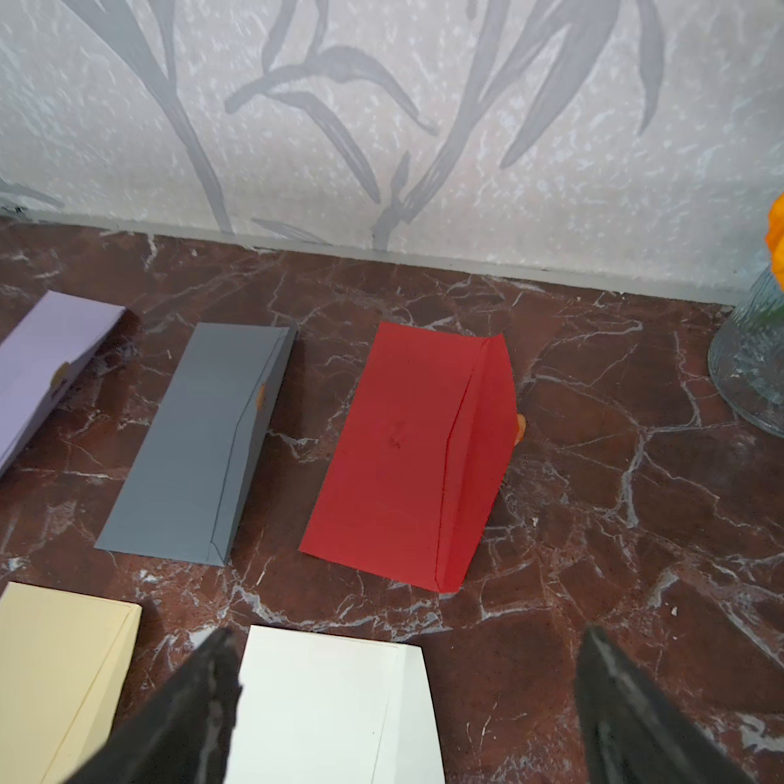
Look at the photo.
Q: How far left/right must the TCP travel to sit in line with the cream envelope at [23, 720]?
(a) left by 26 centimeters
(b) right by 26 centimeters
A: a
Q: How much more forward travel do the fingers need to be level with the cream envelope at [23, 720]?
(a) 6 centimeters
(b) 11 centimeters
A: b
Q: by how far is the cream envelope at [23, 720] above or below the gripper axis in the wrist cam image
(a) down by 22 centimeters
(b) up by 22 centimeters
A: a
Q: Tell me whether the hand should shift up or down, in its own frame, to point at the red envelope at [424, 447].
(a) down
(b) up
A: a
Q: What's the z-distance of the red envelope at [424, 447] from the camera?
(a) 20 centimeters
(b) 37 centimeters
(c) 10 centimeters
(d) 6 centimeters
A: b
